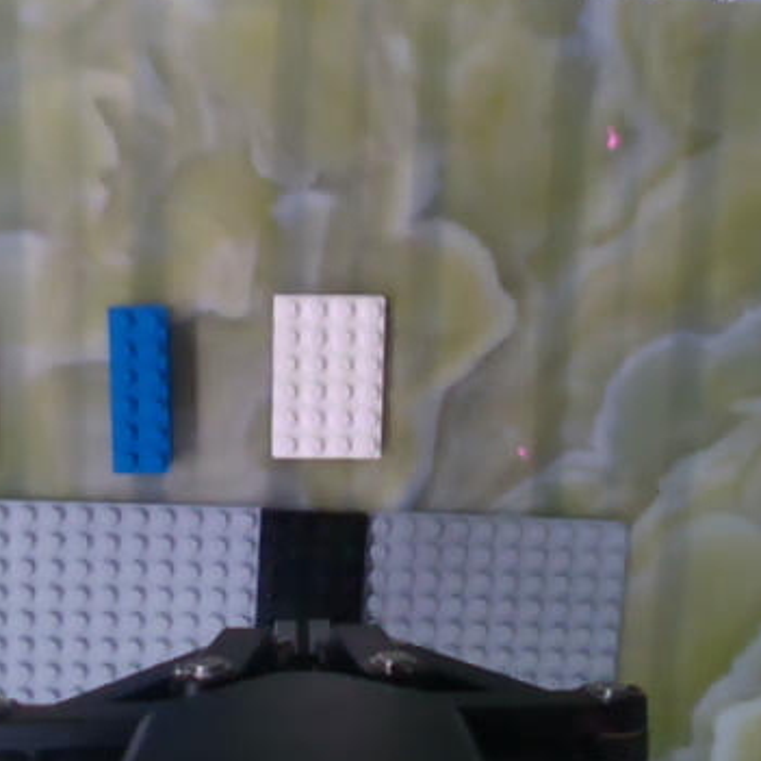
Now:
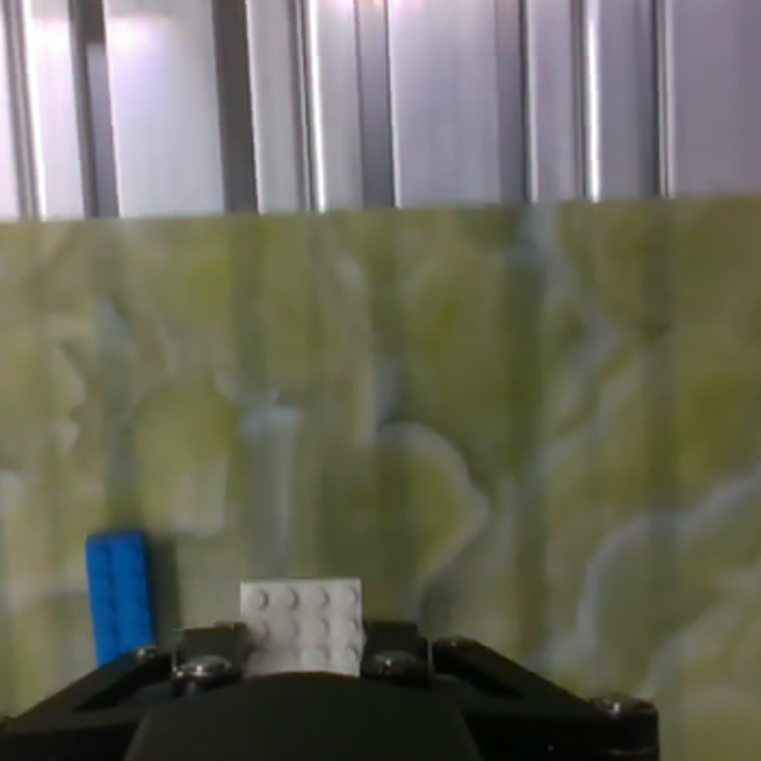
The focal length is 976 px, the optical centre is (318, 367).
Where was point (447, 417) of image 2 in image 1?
[484, 215]
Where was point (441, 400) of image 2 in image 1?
[479, 197]
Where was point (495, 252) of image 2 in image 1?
[550, 42]
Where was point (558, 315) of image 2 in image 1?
[606, 119]
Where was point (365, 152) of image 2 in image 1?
out of view
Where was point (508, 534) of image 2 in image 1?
[533, 341]
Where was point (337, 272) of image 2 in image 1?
[385, 52]
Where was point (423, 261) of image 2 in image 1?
[475, 49]
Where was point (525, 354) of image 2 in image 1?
[569, 157]
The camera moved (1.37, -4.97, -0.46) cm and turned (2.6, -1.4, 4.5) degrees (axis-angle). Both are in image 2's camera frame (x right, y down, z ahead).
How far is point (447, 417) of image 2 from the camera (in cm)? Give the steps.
Match in image 1: (484, 215)
Lens distortion: small
With the camera's turn undone = (484, 215) rotated by (-2.6, 1.4, -4.5) degrees = (497, 246)
Parallax in y = 246 - 417 = -171 px
Pixels from centre = 246 - 367 = -121 px
Depth = (focal length × move down - pixels from centre × move ahead) / parallax = (976 × (-4.97) - (-121) × (-0.46)) / (-171) = (-4850.72 - 55.66) / (-171) = -4906.38 / (-171) = 28.7 cm
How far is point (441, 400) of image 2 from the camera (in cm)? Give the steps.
Match in image 1: (479, 197)
Lens distortion: small
With the camera's turn undone = (479, 197) rotated by (-2.6, 1.4, -4.5) degrees = (490, 229)
Parallax in y = 229 - 400 = -171 px
Pixels from centre = 229 - 367 = -138 px
Depth = (focal length × move down - pixels from centre × move ahead) / parallax = (976 × (-4.97) - (-138) × (-0.46)) / (-171) = (-4850.72 - 63.48) / (-171) = -4914.2 / (-171) = 28.7 cm
